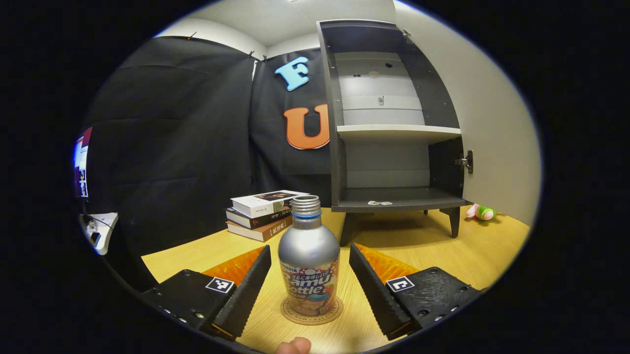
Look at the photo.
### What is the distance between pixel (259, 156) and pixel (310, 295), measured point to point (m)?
0.914 m

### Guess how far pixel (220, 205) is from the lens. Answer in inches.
29.7 in

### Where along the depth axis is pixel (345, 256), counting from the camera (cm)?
34.0 cm

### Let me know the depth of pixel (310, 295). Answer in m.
0.122 m

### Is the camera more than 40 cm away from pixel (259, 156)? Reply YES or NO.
YES

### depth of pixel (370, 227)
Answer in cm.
49.6 cm

